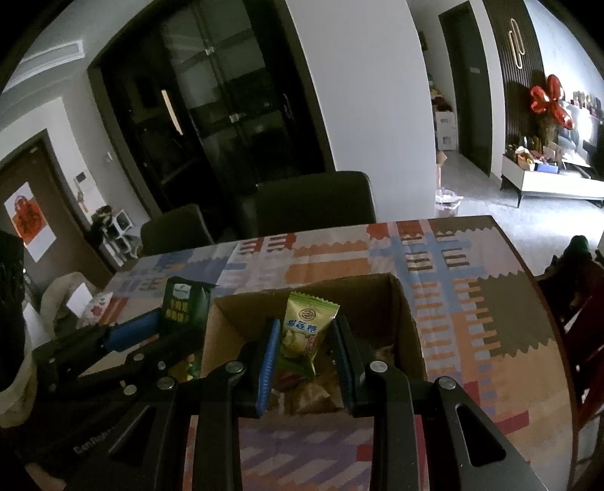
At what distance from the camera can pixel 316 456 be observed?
9.16 inches

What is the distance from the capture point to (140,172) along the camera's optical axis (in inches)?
57.60

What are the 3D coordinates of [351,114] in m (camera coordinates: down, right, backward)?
(-0.755, 0.239, -1.022)

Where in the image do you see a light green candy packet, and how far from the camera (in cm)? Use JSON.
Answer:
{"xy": [302, 332], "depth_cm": 12.3}

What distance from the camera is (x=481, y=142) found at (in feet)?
6.36

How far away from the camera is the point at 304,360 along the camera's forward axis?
12.0 centimetres

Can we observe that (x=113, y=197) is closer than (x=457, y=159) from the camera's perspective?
Yes

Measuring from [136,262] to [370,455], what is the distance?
1068 millimetres

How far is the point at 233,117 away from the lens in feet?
3.91

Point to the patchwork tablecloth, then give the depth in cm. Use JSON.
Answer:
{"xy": [472, 302], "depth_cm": 33.4}

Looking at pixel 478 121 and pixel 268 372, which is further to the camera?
pixel 478 121

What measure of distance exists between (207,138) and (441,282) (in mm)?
1541

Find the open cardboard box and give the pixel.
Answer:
[400, 321]

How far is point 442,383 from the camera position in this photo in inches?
2.54

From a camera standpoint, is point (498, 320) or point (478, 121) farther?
point (478, 121)

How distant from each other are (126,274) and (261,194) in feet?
2.30

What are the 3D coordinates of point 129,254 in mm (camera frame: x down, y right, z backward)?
(-55, -1632, -1705)

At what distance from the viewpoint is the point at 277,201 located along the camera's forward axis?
27.11 inches

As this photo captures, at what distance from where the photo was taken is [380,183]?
1271mm

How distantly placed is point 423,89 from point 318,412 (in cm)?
136.8
